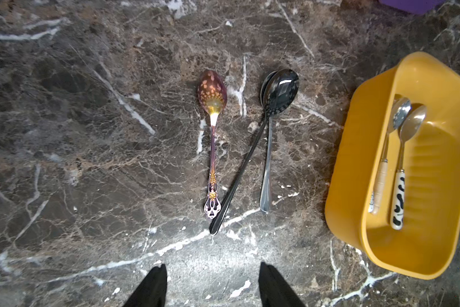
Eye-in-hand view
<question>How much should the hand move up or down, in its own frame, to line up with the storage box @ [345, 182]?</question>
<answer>Down: 0.04 m.</answer>
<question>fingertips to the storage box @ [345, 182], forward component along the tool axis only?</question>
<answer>Approx. 0.14 m.</answer>
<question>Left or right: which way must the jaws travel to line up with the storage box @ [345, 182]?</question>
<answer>Right.</answer>
